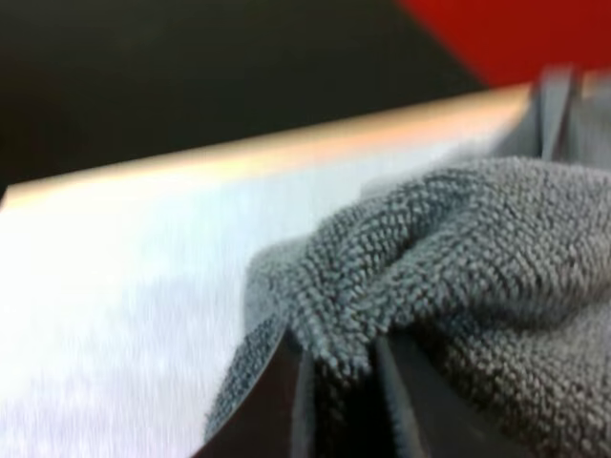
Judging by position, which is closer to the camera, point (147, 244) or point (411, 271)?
point (411, 271)

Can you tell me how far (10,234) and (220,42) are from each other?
41.4cm

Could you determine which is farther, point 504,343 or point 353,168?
point 353,168

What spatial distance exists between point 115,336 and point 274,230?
0.202 metres

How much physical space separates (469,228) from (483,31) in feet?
2.519

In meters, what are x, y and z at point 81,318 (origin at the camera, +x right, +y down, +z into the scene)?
(-0.256, 0.089, 0.650)

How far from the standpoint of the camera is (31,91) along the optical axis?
1.041m

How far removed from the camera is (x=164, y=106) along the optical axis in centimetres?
100.4

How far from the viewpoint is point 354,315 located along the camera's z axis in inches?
4.10

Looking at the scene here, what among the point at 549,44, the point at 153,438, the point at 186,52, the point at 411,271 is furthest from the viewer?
the point at 186,52

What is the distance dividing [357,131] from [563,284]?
51.7 centimetres

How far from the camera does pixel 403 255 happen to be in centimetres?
11.6

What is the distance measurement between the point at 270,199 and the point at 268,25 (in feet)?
1.221

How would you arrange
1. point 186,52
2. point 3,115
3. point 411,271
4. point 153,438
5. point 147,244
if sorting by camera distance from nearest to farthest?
1. point 411,271
2. point 153,438
3. point 147,244
4. point 186,52
5. point 3,115

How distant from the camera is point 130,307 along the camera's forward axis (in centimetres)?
62.4

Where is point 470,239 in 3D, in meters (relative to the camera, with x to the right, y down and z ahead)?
(0.030, 0.000, 0.110)

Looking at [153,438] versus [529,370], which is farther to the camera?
[153,438]

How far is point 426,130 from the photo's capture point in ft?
1.881

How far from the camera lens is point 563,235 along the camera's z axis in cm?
11.4

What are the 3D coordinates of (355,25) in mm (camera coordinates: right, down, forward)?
(62, -306, 839)

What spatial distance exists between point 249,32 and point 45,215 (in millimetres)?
395

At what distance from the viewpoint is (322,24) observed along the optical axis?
0.847m

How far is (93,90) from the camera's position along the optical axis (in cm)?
102.4
